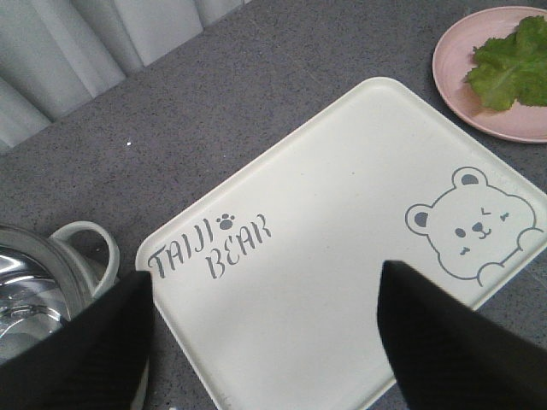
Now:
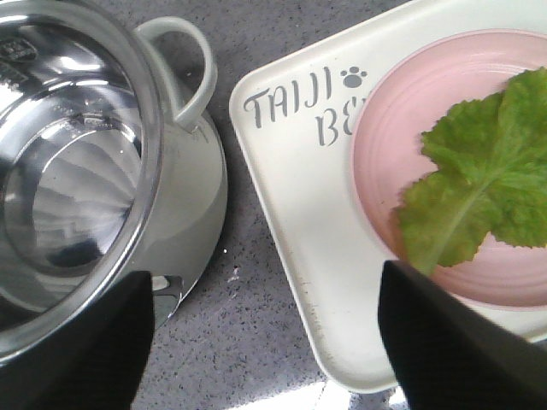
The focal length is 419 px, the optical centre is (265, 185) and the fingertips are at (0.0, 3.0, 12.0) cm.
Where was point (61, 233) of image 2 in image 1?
out of view
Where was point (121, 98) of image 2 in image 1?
[42, 284]
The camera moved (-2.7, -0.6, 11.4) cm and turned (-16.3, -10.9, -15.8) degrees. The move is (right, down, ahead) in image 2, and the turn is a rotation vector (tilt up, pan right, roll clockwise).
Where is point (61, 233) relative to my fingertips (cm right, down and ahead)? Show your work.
Match in image 1: out of view, so can't triangulate
Estimated depth ≈ 32.7 cm
Right of the camera = (x - centre x) · depth / focal length = (61 - 265) · 32.7 / 419 = -15.9 cm
Down from the camera = (y - centre y) · depth / focal length = (233 - 185) · 32.7 / 419 = 3.7 cm
Offset = (right, down, depth) - fingertips = (-15.9, 3.7, 32.7) - (0.0, 3.0, 12.0) = (-15.9, 0.7, 20.7) cm
Between the fingers? no
